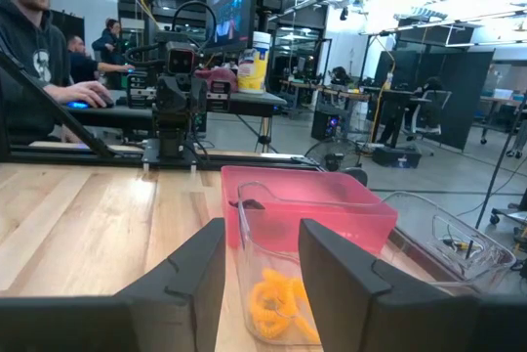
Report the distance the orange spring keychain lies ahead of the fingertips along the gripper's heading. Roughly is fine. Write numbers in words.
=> Seventeen centimetres.
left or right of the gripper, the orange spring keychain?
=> Right.
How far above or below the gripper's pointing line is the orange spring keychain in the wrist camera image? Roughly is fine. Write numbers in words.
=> Down seventeen centimetres.
